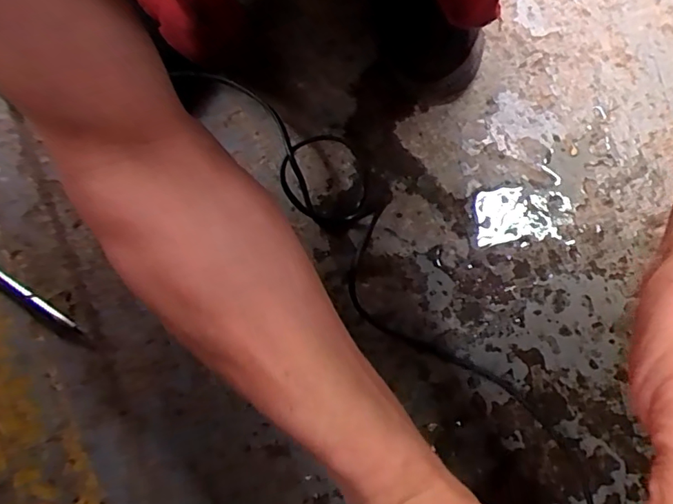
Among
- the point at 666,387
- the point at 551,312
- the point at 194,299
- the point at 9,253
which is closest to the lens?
the point at 666,387

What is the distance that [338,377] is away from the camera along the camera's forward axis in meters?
0.253

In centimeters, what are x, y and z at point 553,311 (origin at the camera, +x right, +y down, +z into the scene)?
(17.5, 4.8, 39.6)

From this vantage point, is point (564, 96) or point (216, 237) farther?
point (564, 96)

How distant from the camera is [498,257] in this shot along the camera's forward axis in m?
0.420

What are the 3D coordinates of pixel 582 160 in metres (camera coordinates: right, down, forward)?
(0.229, -0.085, 0.454)

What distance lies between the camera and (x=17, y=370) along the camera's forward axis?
0.380 m

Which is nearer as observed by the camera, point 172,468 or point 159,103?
point 159,103

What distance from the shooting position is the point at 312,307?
0.910ft

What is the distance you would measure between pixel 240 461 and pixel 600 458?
25.6 centimetres

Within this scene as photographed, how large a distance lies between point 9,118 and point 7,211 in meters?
0.111

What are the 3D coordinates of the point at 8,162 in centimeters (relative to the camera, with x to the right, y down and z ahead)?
(-29.9, -8.2, 49.1)

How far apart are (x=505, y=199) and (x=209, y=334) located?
11.58 inches

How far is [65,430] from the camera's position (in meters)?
0.371

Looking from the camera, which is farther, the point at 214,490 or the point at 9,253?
the point at 9,253

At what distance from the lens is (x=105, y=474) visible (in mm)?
365

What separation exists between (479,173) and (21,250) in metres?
0.401

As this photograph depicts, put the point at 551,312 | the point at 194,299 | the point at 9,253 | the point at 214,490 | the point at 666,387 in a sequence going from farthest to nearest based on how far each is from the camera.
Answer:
1. the point at 9,253
2. the point at 551,312
3. the point at 214,490
4. the point at 194,299
5. the point at 666,387

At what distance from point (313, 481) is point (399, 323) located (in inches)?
5.14

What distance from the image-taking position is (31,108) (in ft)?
0.819

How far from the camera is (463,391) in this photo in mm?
374

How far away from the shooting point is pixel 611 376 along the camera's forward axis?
0.370m

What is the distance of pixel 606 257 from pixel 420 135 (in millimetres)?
201
